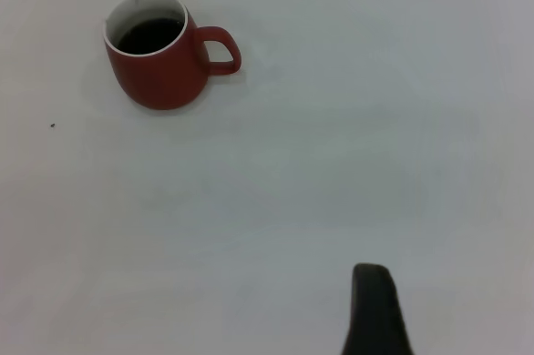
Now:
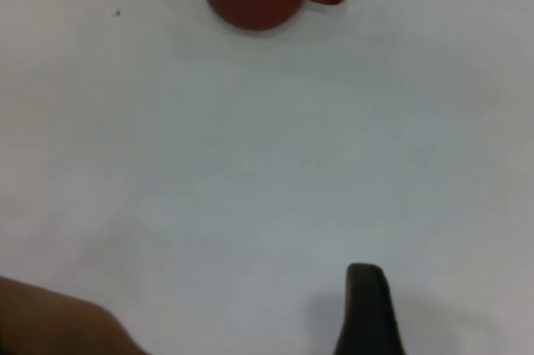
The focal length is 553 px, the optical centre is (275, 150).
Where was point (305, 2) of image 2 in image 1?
[210, 78]
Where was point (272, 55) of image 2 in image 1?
[192, 126]
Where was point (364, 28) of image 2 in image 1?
[263, 88]
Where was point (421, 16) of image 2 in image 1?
[307, 69]
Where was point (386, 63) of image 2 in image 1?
[288, 109]
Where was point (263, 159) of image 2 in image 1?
[203, 210]
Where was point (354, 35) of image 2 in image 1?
[257, 95]
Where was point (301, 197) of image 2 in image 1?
[243, 233]
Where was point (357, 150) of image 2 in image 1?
[282, 181]
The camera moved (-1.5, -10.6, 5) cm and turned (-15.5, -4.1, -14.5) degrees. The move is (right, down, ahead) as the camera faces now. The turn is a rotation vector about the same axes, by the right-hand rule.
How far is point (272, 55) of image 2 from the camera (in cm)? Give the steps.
In image 1: (192, 126)
Lens distortion: small
Corrected for the turn = (192, 126) rotated by (15.5, 4.1, 14.5) degrees = (257, -44)
Disparity in y = -44 − 55 = -99 px
Pixels from centre = -44 − 150 = -194 px
Depth = (focal length × move down − pixels from centre × move ahead) ÷ disparity = (553 × (-10.6) − (-194) × 5) ÷ (-99) = (-5861.8 − (-970)) ÷ (-99) = -4891.8 ÷ (-99) = 49.4 cm
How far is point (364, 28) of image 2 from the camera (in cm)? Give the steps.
In image 1: (263, 88)
Lens distortion: small
Corrected for the turn = (263, 88) rotated by (15.5, 4.1, 14.5) degrees = (340, -67)
Disparity in y = -67 − 28 = -95 px
Pixels from centre = -67 − 150 = -217 px
Depth = (focal length × move down − pixels from centre × move ahead) ÷ disparity = (553 × (-10.6) − (-217) × 5) ÷ (-95) = (-5861.8 − (-1085)) ÷ (-95) = -4776.8 ÷ (-95) = 50.3 cm
